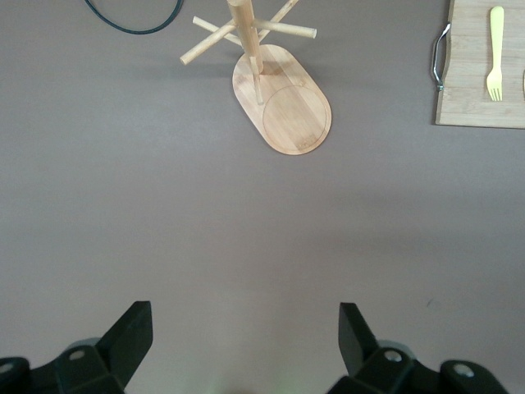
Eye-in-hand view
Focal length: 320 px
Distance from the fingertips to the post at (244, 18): 32.0 centimetres.
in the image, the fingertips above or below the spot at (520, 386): Above.
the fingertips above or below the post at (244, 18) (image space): Below.
